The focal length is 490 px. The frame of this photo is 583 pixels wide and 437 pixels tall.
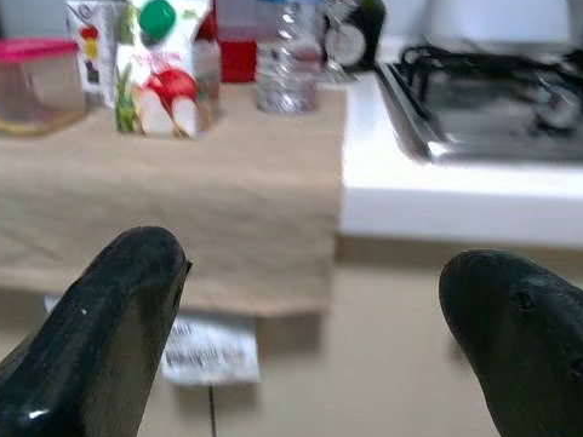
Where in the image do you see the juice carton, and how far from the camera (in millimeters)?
[164,51], 350 millimeters

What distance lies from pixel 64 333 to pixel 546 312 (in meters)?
0.067

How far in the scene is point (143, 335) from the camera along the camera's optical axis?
7.7 centimetres

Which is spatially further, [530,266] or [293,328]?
[293,328]

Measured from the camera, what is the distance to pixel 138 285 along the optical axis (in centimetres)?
7.5

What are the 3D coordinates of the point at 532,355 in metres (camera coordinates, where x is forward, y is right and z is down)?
(0.073, 0.036, 0.020)

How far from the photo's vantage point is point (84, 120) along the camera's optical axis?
406 millimetres

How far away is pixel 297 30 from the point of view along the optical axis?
41.2cm

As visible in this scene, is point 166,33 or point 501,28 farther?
point 501,28

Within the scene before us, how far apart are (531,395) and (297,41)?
1.270 feet

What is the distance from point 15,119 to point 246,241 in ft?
0.690

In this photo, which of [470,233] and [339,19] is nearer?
[470,233]

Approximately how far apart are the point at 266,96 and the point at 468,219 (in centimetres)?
22.6

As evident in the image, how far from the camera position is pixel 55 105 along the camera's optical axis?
37.3cm

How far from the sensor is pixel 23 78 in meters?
0.348

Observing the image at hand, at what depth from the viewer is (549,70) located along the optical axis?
0.494m

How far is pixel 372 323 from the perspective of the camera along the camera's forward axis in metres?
0.351

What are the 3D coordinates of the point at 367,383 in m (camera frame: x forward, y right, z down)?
(0.375, 0.058, 0.126)
